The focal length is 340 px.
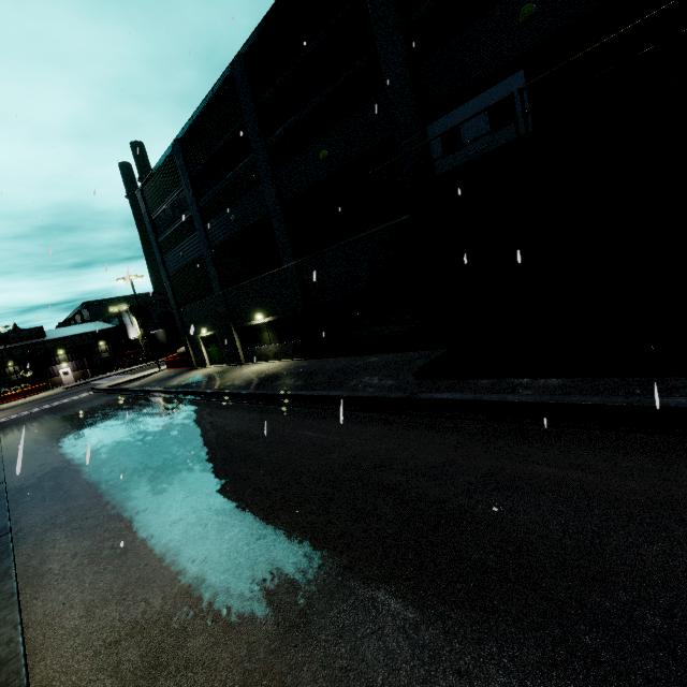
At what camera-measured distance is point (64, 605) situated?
4379 mm

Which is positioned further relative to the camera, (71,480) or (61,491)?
(71,480)

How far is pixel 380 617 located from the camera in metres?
3.17

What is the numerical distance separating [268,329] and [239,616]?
18.2 m

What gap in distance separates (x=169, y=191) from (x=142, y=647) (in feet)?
90.1

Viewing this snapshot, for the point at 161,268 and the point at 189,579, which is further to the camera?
the point at 161,268

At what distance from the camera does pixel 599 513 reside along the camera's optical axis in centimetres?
373

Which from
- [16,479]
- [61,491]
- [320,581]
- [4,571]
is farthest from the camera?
[16,479]

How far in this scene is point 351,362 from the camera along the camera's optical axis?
15.0 m

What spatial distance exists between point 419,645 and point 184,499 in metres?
5.11

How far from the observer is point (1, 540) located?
6480mm

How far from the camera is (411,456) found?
5.92 metres

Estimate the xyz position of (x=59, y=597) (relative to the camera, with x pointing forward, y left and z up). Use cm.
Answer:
(457, 377, -337)

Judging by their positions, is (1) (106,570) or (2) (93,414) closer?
(1) (106,570)

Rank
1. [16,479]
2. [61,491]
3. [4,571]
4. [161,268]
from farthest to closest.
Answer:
1. [161,268]
2. [16,479]
3. [61,491]
4. [4,571]

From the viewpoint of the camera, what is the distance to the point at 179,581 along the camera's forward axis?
14.1 feet

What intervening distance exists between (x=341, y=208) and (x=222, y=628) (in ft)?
47.1

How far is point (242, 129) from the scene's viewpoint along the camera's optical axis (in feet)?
58.7

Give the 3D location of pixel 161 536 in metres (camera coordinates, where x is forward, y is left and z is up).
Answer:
(5.41, 2.87, -3.03)

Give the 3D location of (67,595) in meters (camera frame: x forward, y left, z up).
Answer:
(4.57, 3.68, -3.35)

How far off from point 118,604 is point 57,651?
1.97ft

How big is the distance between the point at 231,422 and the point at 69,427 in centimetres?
1190

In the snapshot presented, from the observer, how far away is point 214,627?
138 inches
